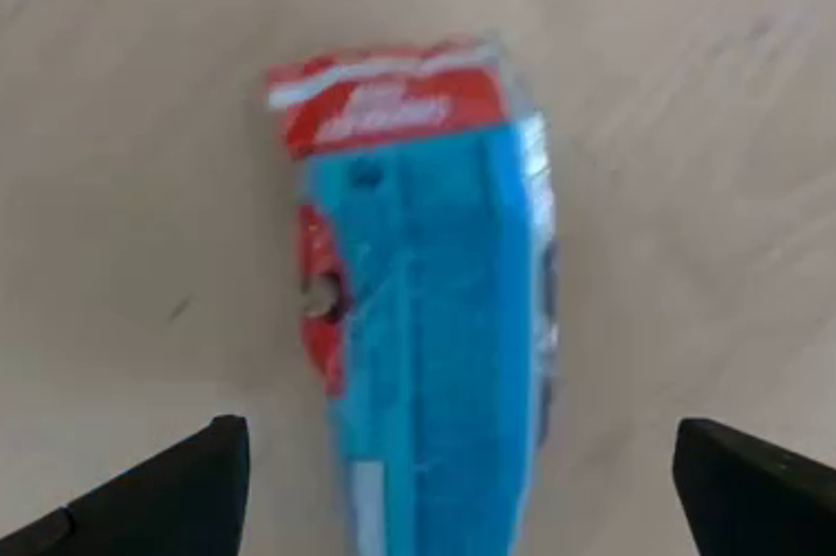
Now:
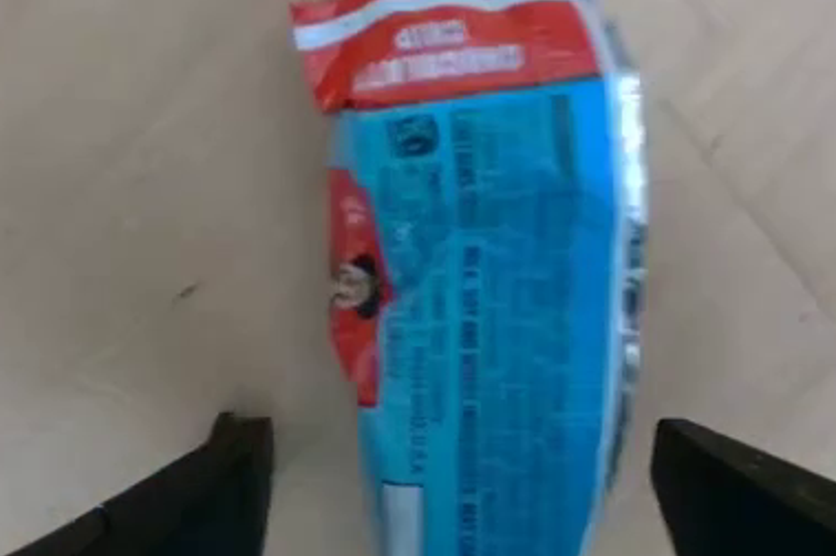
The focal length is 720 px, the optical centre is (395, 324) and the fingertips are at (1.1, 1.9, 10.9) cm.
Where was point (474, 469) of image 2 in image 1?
[424, 442]
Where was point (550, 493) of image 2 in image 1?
[489, 460]
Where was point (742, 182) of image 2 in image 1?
[642, 203]
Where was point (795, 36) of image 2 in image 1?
[674, 85]
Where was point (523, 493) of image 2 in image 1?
[467, 460]
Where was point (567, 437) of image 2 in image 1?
[500, 413]
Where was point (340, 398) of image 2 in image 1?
[312, 390]
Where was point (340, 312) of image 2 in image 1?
[309, 319]
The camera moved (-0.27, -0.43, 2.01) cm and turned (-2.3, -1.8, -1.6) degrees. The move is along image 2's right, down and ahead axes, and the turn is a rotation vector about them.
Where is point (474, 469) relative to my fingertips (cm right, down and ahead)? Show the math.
Same point in image 1: (424, 442)
Lens distortion: small
With the camera's turn undone = (424, 442) rotated by (2.3, 1.8, 1.6) degrees = (444, 414)
Disparity in y = 414 − 469 = -55 px
Pixels from centre = 414 − 324 = 90 px
Depth = (focal length × move down − pixels from centre × move ahead) / disparity = (720 × (-0.43) − 90 × 2.01) / (-55) = (-309.6 − 180.9) / (-55) = -490.5 / (-55) = 8.9 cm
Right of the camera = (x − centre x) × depth / focal length = (474 − 395) × 8.9 / 720 = 1.0 cm
Down from the camera = (y − centre y) × depth / focal length = (469 − 324) × 8.9 / 720 = 1.8 cm
From the fingertips = (right, down, depth) − fingertips = (1.0, 1.8, 8.9) − (1.1, 1.9, 10.9) = (-0.1, -0.1, -2.0) cm
Between the fingers? yes
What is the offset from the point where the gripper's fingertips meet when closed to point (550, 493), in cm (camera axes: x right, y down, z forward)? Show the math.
Same point in image 1: (489, 460)
Lens distortion: small
With the camera's turn undone = (489, 460) rotated by (2.3, 1.8, 1.6) degrees = (508, 434)
Disparity in y = 434 − 493 = -59 px
Pixels from centre = 434 − 324 = 110 px
Depth = (focal length × move down − pixels from centre × move ahead) / disparity = (720 × (-0.43) − 110 × 2.01) / (-59) = (-309.6 − 221.1) / (-59) = -530.7 / (-59) = 9.0 cm
Right of the camera = (x − centre x) × depth / focal length = (550 − 395) × 9.0 / 720 = 1.9 cm
Down from the camera = (y − centre y) × depth / focal length = (493 − 324) × 9.0 / 720 = 2.1 cm
From the fingertips = (right, down, depth) − fingertips = (1.9, 2.1, 9.0) − (1.1, 1.9, 10.9) = (0.8, 0.2, -1.9) cm
Between the fingers? yes
